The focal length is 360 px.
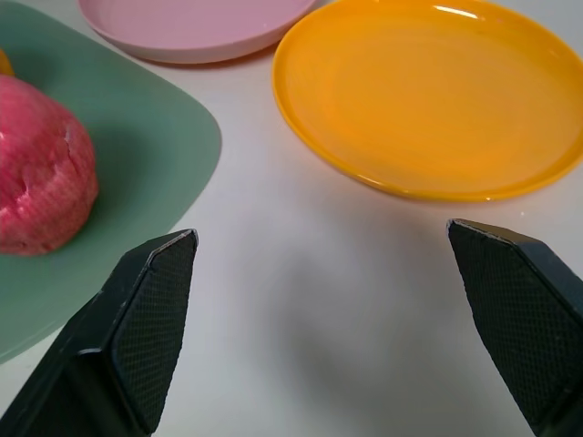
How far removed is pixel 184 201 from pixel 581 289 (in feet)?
0.582

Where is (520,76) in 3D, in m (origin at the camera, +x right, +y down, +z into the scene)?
(0.164, -0.100, 0.249)

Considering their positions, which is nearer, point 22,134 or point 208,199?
point 22,134

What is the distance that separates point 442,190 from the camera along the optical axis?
0.652 feet

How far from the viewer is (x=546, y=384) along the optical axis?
6.4 cm

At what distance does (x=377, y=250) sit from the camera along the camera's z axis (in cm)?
18.4

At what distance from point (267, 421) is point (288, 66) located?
219 mm

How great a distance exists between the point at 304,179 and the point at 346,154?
0.099 ft

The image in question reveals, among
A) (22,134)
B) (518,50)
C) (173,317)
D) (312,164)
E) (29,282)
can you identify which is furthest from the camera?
(518,50)

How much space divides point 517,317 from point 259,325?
112 millimetres

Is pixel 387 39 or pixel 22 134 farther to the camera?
pixel 387 39

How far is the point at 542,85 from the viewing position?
24.3 centimetres

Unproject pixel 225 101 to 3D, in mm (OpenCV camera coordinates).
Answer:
(-42, -80, 245)

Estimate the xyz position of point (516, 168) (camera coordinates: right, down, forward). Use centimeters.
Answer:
(13.3, -2.8, 20.7)

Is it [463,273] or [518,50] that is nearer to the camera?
[463,273]

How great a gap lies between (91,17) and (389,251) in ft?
0.949

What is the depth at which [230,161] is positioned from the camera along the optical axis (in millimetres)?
217

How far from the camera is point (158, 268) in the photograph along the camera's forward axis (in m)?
0.074

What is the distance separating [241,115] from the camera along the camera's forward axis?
23.8 cm

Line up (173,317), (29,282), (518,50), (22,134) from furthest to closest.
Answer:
(518,50)
(29,282)
(22,134)
(173,317)

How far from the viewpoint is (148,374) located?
6.7 centimetres

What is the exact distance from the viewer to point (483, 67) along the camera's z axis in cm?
25.5

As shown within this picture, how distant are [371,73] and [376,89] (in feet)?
0.055
